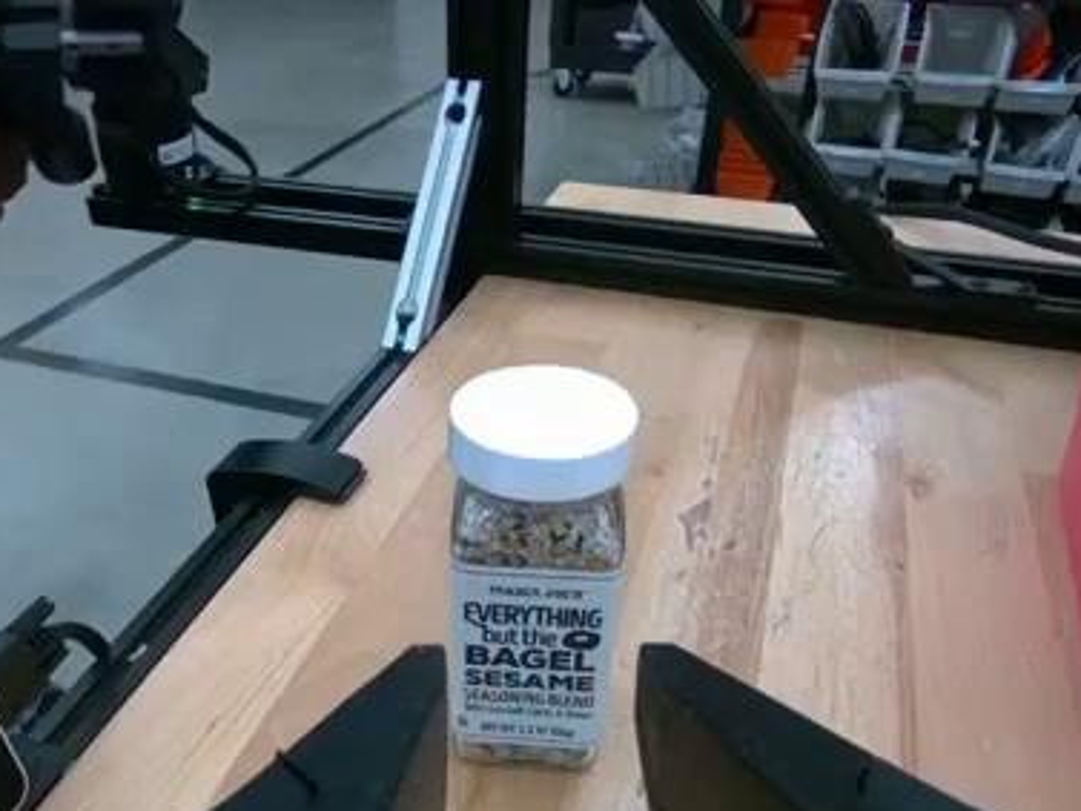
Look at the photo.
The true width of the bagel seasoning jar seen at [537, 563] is 4.2 centimeters.
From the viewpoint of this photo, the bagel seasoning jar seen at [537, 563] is 22.3 centimeters away.
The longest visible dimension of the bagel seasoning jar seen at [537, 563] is 11.2 centimeters.
